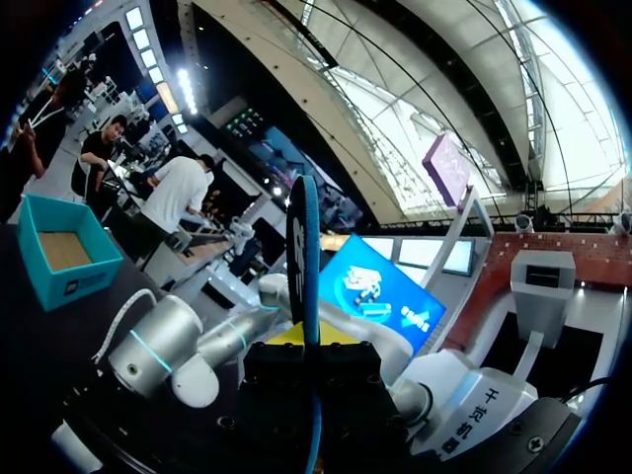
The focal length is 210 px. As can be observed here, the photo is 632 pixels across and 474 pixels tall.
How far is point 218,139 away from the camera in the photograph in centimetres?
522.7

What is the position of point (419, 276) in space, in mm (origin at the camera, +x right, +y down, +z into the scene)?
(1667, 542, 2992)

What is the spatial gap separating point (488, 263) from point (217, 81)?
7.215 metres

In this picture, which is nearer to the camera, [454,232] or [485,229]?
[454,232]

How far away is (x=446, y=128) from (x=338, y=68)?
9.410ft

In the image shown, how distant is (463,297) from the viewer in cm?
201.1

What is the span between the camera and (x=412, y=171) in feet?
14.517

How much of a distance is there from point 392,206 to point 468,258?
3.755 meters

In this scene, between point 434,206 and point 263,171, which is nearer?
point 434,206

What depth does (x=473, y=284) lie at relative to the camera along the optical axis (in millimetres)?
2001

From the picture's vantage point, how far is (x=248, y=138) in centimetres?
543.2

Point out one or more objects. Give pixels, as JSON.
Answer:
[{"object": "insole", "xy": [304, 257]}]

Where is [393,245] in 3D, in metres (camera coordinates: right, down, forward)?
(1.663, 0.075, 4.165)

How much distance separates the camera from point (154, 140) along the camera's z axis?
3.640m

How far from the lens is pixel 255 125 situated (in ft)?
17.751

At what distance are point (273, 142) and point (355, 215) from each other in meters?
3.465

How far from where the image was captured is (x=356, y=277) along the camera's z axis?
5.087ft

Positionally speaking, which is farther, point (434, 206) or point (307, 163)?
point (307, 163)
